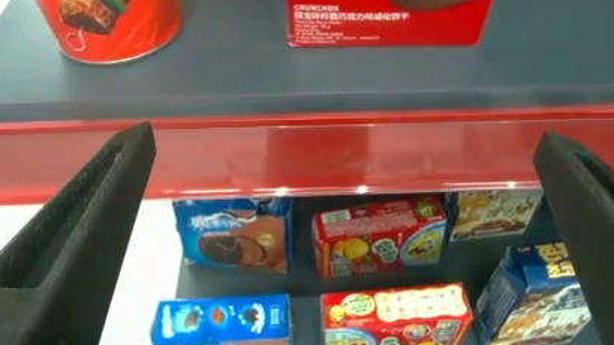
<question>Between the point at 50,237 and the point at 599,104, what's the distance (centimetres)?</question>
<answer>23.7</answer>
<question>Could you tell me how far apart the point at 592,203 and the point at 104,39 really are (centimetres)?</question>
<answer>21.4</answer>
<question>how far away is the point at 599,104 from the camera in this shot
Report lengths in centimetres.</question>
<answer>23.0</answer>
